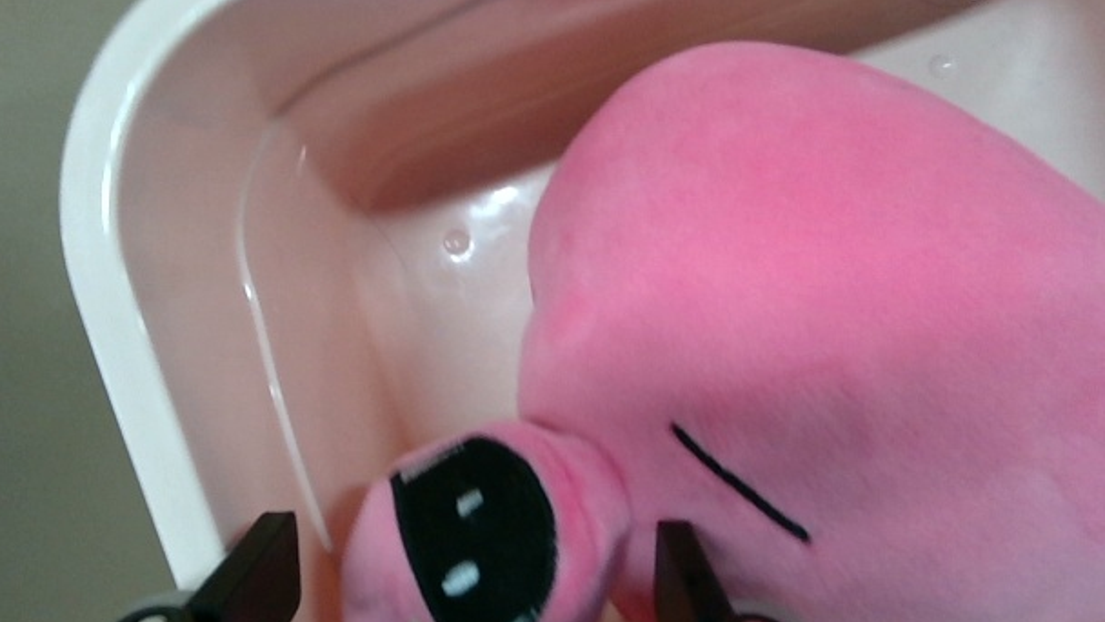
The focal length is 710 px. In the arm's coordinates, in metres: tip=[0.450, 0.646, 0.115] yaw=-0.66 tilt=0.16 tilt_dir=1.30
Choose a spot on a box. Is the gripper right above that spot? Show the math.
Box: pixel (324, 124)
Where the gripper would land: (481, 542)
Gap right in the image ≈ -0.050 m
Gap up in the image ≈ 0.110 m
Image right, in the arm's axes = (cos(yaw), sin(yaw)) = (cos(-0.66), sin(-0.66)) = (0.790, -0.613)
Image up, in the arm's axes = (-sin(yaw), cos(yaw)) = (0.613, 0.790)
Move = gap right × image right + gap up × image up = -0.050 × (0.790, -0.613) + 0.110 × (0.613, 0.790) = (0.028, 0.118) m
Goal = tip + move = (0.450, 0.646) + (0.028, 0.118) = (0.478, 0.764) m
Length of the move = √(0.028² + 0.118²) = 0.121 m
Lined up (within 0.02 m)? 0.121 ≥ 0.02, so no
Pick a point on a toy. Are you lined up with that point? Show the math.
Toy: pixel (816, 339)
Where the gripper would land: (481, 542)
Gap right in the image ≈ 0.073 m
Gap up in the image ≈ 0.046 m
Image right, in the arm's axes = (cos(yaw), sin(yaw)) = (cos(-0.66), sin(-0.66)) = (0.790, -0.613)
Image up, in the arm's axes = (-sin(yaw), cos(yaw)) = (0.613, 0.790)
Move = gap right × image right + gap up × image up = 0.073 × (0.790, -0.613) + 0.046 × (0.613, 0.790) = (0.086, -0.008) m
Goal = tip + move = (0.450, 0.646) + (0.086, -0.008) = (0.536, 0.638) m
Length of the move = √(0.086² + (-0.008)²) = 0.086 m
Lined up (within 0.02 m)? 0.086 ≥ 0.02, so no
